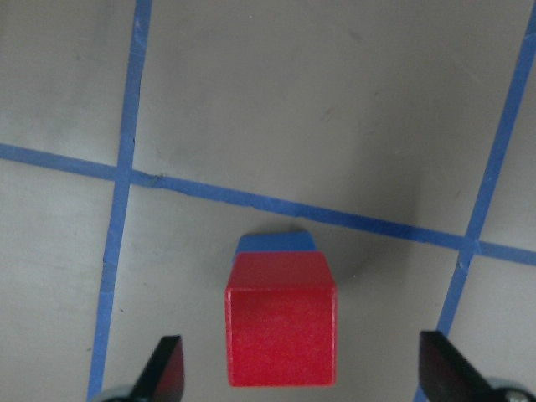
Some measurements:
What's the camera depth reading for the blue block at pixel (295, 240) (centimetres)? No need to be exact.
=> 24 cm.
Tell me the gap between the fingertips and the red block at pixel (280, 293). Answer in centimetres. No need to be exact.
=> 2 cm.
